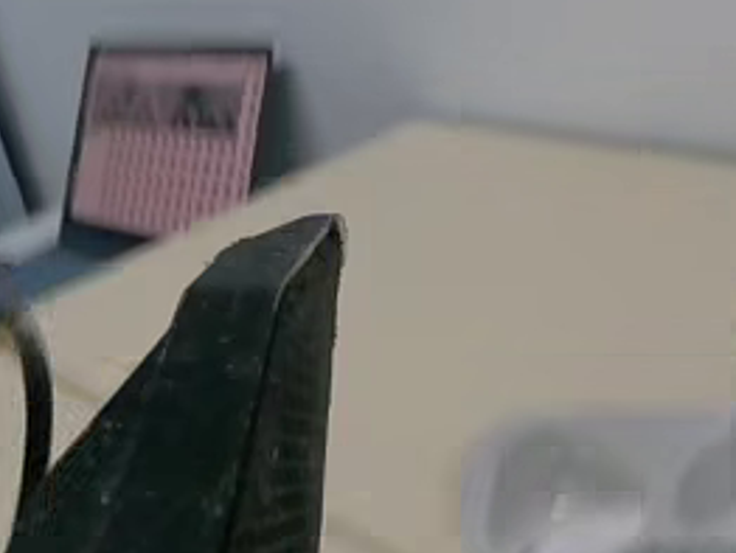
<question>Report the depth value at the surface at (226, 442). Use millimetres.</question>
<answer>about 68 mm</answer>
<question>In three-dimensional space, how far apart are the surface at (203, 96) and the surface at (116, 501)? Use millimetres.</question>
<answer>about 945 mm</answer>
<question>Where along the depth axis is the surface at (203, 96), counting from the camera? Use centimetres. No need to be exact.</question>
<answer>about 99 cm</answer>
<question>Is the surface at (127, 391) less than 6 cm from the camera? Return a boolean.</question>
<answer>false</answer>
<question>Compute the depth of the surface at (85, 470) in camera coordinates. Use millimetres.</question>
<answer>about 69 mm</answer>
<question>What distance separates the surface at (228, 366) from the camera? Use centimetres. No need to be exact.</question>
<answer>about 7 cm</answer>
